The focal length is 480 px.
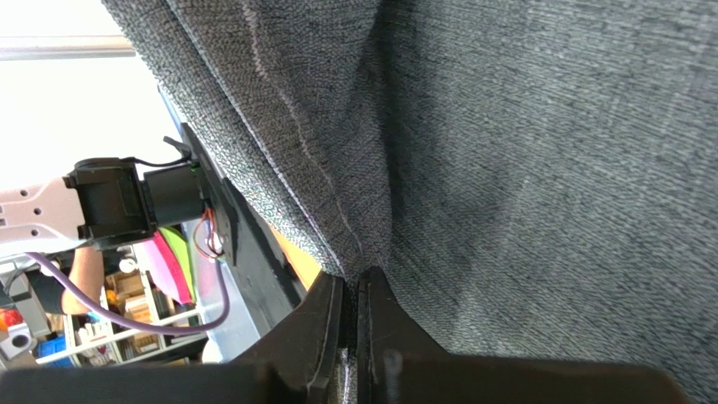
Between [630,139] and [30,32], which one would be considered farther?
[30,32]

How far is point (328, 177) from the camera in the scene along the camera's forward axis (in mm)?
135

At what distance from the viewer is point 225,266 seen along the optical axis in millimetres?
565

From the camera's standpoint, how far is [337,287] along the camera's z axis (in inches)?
4.72

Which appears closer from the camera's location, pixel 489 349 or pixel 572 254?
pixel 572 254

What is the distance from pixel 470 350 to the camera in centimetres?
16.6

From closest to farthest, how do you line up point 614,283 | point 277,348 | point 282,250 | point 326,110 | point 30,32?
point 277,348, point 614,283, point 326,110, point 282,250, point 30,32

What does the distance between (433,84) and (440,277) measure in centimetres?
6.8

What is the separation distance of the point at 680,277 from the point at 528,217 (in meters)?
0.040

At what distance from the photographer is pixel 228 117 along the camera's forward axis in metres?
0.118

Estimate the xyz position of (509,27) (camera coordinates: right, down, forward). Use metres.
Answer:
(0.038, -0.044, 0.122)

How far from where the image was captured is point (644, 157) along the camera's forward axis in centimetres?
9.9

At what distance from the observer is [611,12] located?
0.099 m

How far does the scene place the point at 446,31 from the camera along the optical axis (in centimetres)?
14.3

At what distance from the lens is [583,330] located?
0.397 ft

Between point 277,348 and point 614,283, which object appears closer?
point 277,348

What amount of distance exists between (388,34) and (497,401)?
15.6 cm

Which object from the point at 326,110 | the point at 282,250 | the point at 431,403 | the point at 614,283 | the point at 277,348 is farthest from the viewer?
the point at 282,250

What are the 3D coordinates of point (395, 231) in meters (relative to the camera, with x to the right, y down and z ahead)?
(0.015, 0.012, 0.197)

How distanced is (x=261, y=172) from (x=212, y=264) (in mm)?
541

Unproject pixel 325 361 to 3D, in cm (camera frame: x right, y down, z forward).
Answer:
(-0.6, 2.6, 7.6)

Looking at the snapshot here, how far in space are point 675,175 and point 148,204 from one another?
1.602 feet

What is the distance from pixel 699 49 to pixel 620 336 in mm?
64
